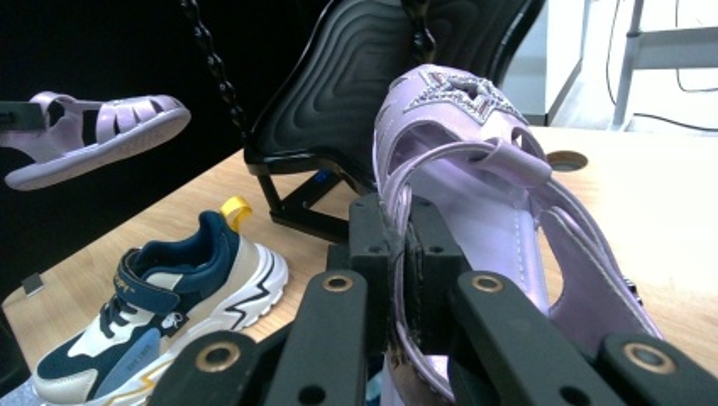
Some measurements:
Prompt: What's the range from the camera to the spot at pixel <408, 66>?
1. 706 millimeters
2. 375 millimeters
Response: 2. 375 millimeters

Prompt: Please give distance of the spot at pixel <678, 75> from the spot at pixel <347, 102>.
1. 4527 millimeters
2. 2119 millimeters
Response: 2. 2119 millimeters

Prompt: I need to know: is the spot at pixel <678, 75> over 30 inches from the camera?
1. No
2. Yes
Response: 2. Yes

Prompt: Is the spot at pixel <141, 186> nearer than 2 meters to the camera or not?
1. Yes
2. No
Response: 1. Yes

